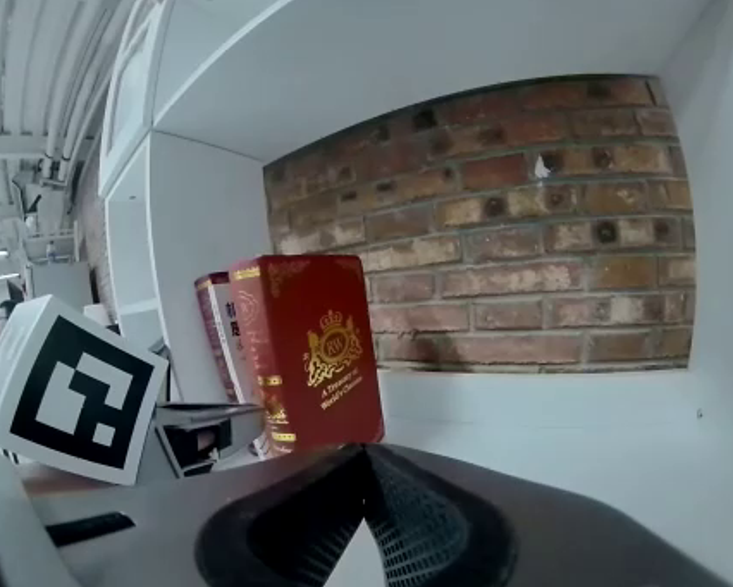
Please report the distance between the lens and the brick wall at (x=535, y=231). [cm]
36.6 cm

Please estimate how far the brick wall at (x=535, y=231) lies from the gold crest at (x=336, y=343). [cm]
34.6 cm

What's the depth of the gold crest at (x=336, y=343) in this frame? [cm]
28.0 cm

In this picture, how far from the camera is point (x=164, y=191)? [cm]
31.2 cm

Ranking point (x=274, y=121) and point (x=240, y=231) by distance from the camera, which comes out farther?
point (x=240, y=231)

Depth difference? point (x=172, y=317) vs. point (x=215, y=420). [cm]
17.6 cm

